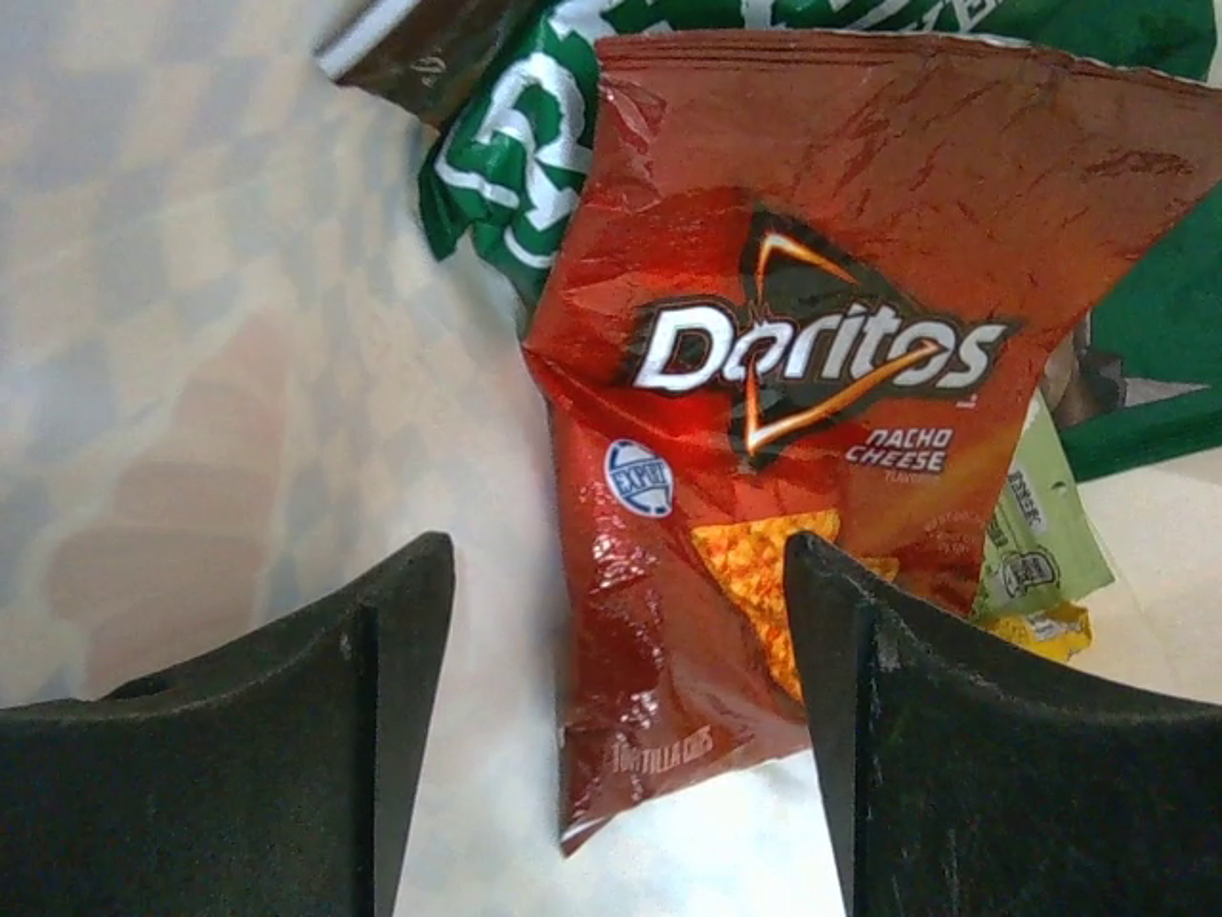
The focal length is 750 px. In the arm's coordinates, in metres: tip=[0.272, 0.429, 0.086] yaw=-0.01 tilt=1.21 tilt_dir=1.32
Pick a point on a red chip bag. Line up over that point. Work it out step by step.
Red chip bag: at (837, 243)
Going straight down, the gripper lands at: (476, 581)
Offset right in the picture ≈ 0.056 m
Offset up in the picture ≈ 0.079 m
Picture right, in the arm's axes = (cos(yaw), sin(yaw)) = (cos(-0.01), sin(-0.01)) = (1.000, -0.010)
Picture up, in the arm's axes = (-sin(yaw), cos(yaw)) = (0.010, 1.000)
Move = offset right * picture right + offset up * picture up = 0.056 * (1.000, -0.010) + 0.079 * (0.010, 1.000) = (0.057, 0.078) m
Target = tip + move = (0.272, 0.429) + (0.057, 0.078) = (0.329, 0.507) m
Distance to move = sqrt(0.057^2 + 0.078^2) = 0.097 m
Lined up to begin with (within 0.02 m)? 0.097 >= 0.02, so no
